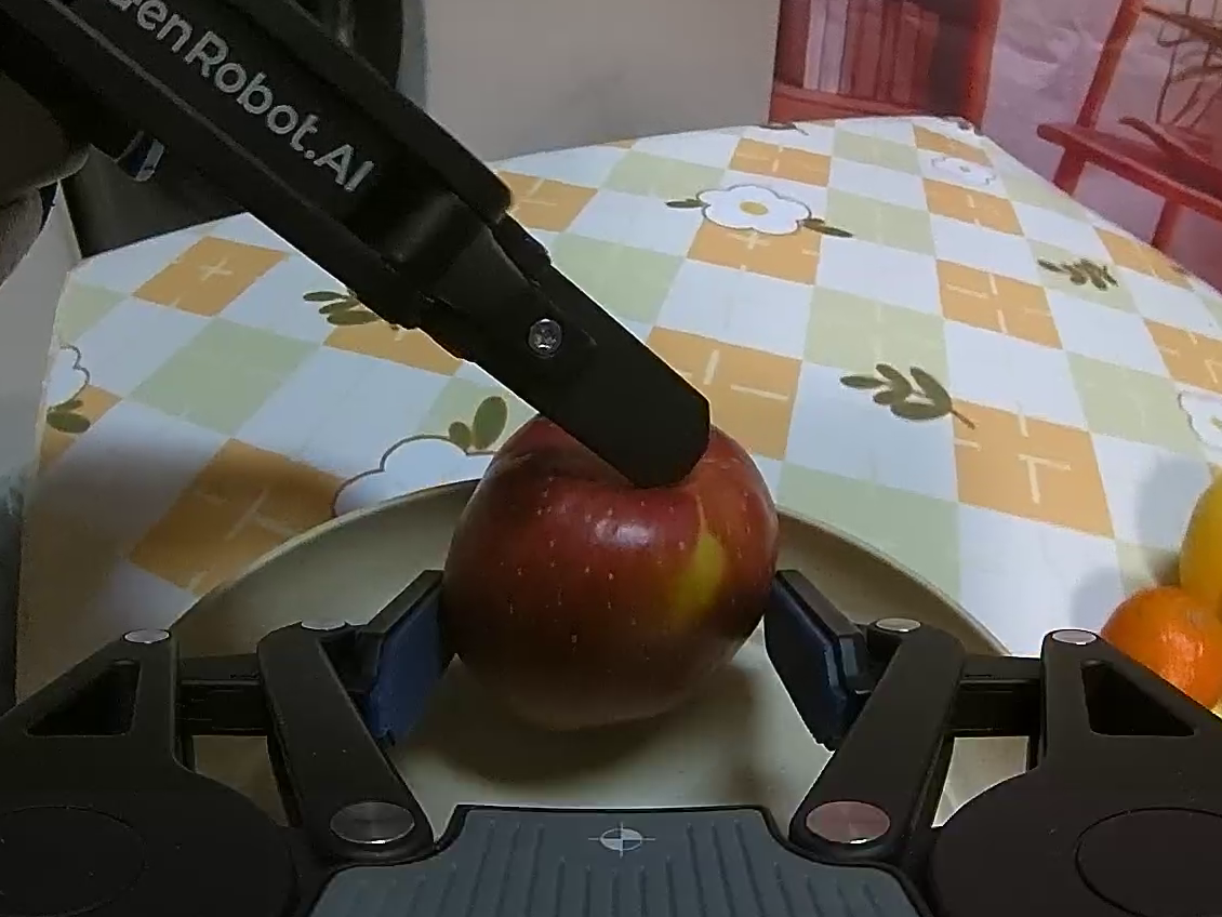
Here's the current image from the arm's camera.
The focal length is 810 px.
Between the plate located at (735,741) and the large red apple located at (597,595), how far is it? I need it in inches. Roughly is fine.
3 in

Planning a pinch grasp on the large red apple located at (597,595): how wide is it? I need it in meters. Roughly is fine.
0.05 m

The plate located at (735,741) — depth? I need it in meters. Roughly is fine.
0.16 m

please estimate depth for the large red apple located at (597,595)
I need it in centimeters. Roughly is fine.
12 cm

